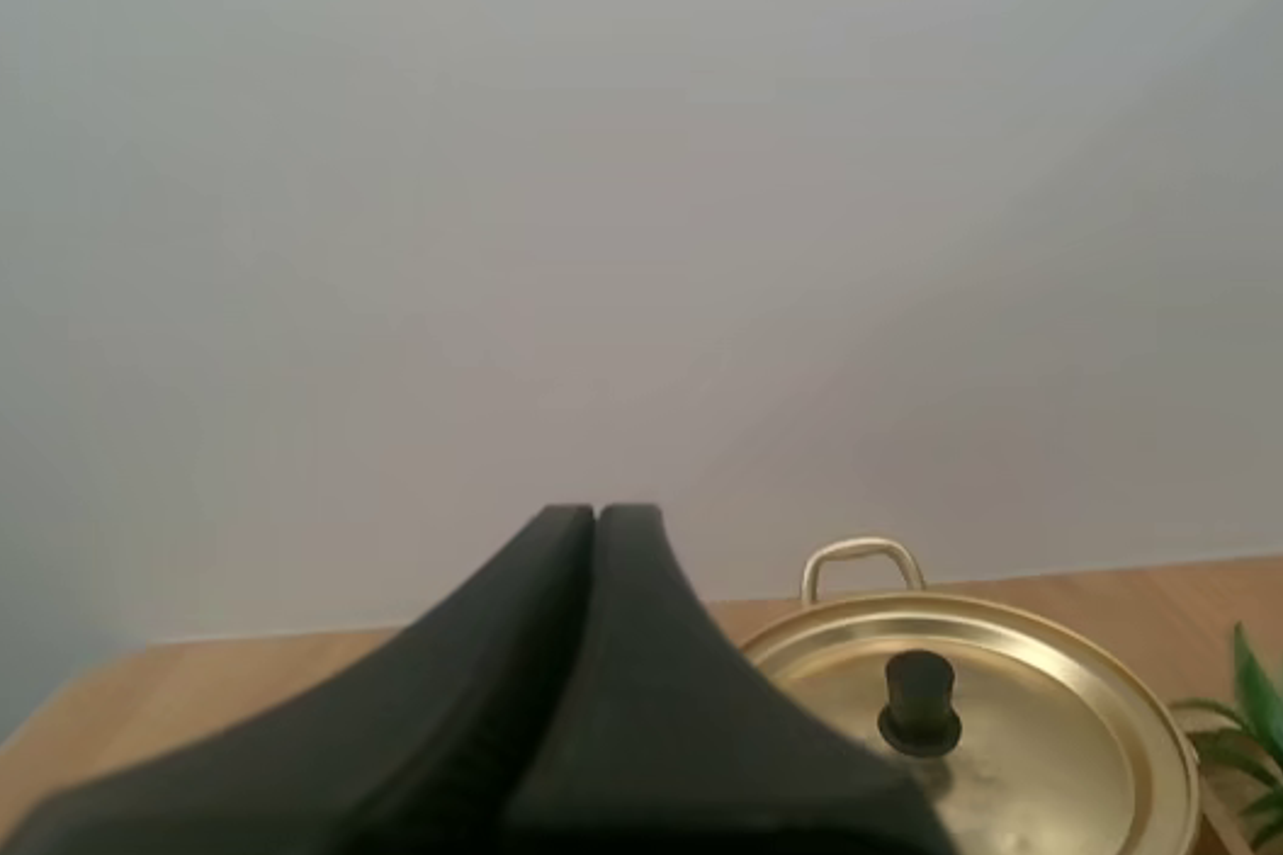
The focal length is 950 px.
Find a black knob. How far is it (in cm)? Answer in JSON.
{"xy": [919, 722], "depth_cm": 31.4}
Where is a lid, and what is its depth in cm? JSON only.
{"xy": [1055, 771], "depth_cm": 30.9}
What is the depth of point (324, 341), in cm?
48.9
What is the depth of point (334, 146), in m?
0.459
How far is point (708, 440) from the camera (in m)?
0.510
